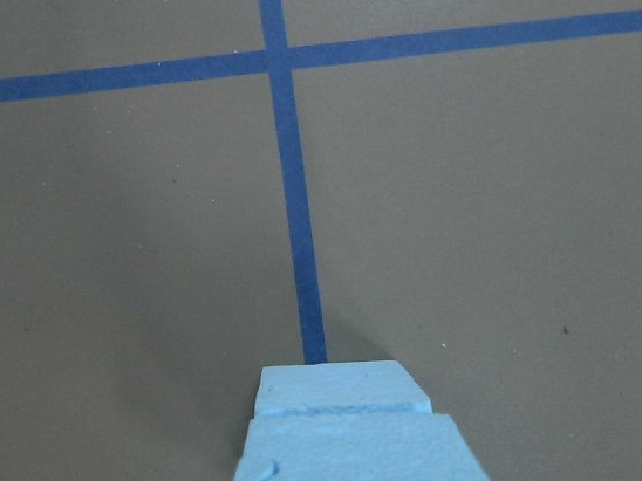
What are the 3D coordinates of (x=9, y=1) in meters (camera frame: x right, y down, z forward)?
(-0.134, -0.103, 0.231)

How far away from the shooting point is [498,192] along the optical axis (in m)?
0.244

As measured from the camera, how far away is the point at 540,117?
0.805 ft

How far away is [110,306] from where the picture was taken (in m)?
0.234

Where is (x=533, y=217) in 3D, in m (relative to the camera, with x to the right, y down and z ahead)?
(0.095, -0.011, 0.245)

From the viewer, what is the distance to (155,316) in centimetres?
23.5

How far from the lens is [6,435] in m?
0.231

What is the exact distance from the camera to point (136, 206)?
9.22 inches

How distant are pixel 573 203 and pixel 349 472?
173 mm

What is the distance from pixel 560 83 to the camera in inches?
9.68

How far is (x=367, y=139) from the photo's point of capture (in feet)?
0.788

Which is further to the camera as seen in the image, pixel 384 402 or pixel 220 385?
pixel 220 385

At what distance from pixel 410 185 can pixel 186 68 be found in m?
0.111

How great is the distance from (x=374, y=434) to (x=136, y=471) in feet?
0.440

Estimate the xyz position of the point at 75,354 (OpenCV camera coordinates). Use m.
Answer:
(-0.105, 0.049, 0.233)

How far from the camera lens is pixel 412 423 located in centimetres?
15.7

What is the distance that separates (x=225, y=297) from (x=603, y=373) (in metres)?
0.173

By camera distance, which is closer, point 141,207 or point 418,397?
point 418,397

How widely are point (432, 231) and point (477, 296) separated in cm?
3.5

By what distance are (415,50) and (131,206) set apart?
0.467ft

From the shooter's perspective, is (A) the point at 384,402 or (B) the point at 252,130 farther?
(B) the point at 252,130
